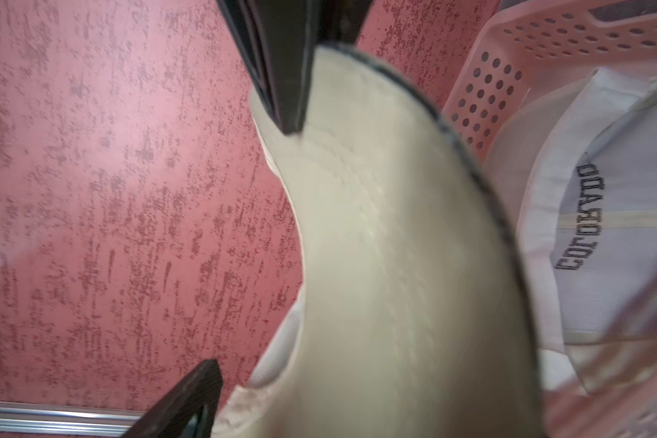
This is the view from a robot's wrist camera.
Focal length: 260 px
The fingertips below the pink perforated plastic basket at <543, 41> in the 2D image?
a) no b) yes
b)

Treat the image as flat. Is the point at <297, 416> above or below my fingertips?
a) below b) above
a)

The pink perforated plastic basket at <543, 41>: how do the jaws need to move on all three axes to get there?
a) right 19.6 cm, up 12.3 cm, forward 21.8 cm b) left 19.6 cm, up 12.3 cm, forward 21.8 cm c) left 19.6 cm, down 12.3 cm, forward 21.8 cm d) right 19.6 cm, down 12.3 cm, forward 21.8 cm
a)

